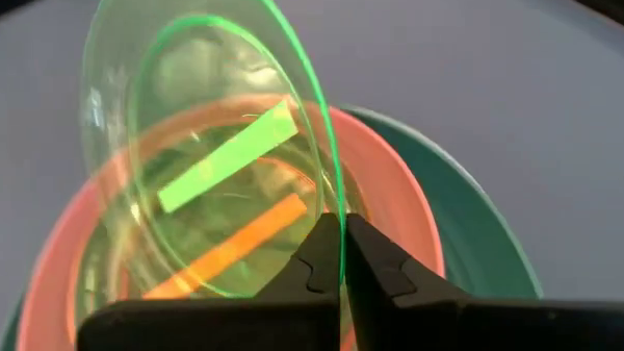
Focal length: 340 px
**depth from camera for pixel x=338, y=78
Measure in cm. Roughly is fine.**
About 28 cm.

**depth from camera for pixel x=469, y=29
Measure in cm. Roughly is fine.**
About 28 cm.

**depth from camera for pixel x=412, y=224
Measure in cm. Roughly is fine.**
About 15 cm.

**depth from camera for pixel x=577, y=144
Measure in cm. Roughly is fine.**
About 21 cm.

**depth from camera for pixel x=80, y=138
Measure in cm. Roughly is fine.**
About 30 cm.

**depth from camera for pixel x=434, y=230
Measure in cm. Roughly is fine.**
About 14 cm.

